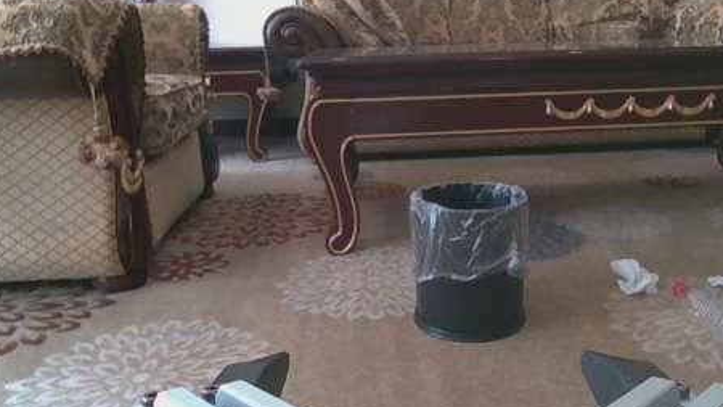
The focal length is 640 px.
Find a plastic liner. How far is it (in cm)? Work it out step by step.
Location: (471, 227)
Edges: (412, 234), (528, 230)
Size in the image = sqrt((528 - 412)^2 + (234 - 230)^2) = 116 px
True size: about 21.6 cm
Distance = focal length * true size / size in the image = 640 * 21.6 / 116 = 119.2 cm
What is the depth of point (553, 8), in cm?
327.2
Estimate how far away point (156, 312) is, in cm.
136.6
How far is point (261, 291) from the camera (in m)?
1.470
